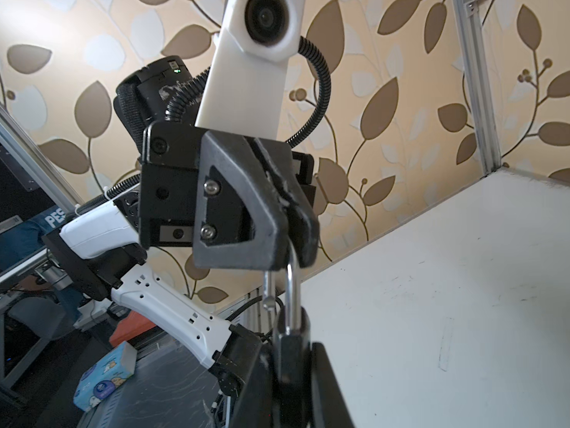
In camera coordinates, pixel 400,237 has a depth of 0.672 meters.
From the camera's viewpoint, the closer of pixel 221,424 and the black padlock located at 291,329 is the black padlock located at 291,329.
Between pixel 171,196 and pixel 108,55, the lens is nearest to pixel 171,196.
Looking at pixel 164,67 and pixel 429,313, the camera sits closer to pixel 164,67.
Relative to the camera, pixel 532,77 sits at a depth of 0.537 meters.
